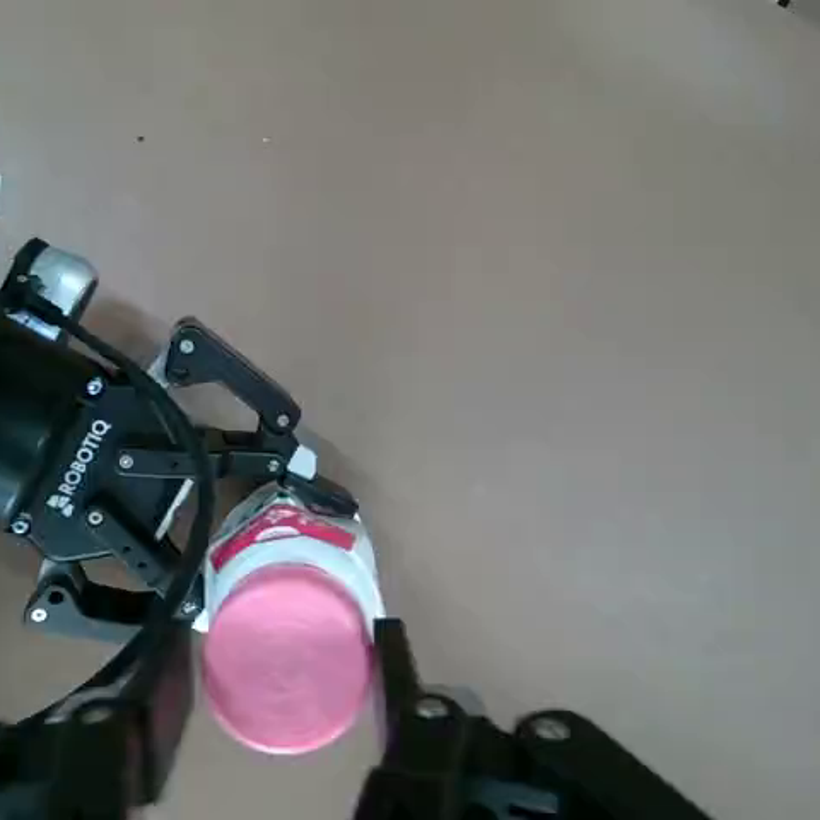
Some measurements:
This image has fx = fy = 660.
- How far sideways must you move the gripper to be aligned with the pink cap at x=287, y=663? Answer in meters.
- right by 0.001 meters
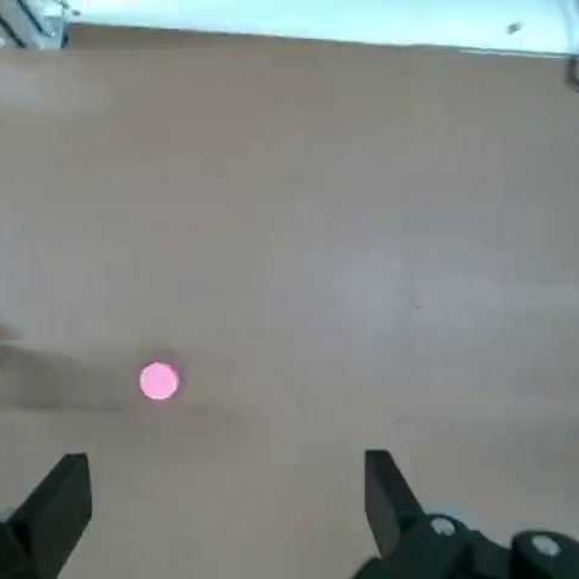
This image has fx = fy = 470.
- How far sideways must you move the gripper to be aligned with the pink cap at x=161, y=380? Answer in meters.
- left by 0.097 meters
